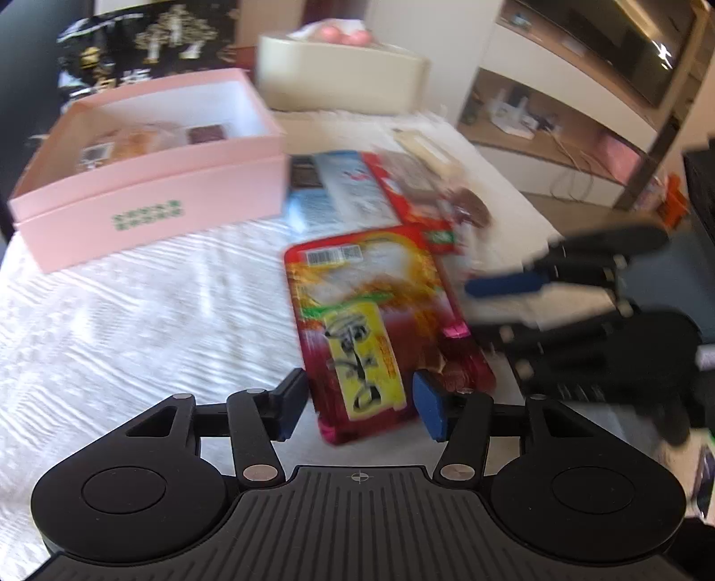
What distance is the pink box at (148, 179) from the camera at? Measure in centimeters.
16.3 cm
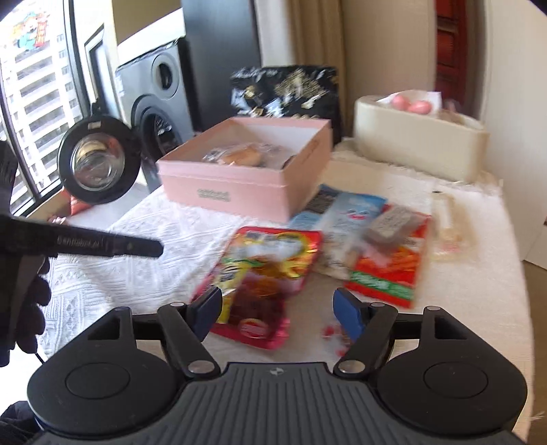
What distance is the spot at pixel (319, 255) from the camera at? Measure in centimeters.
23.1 cm
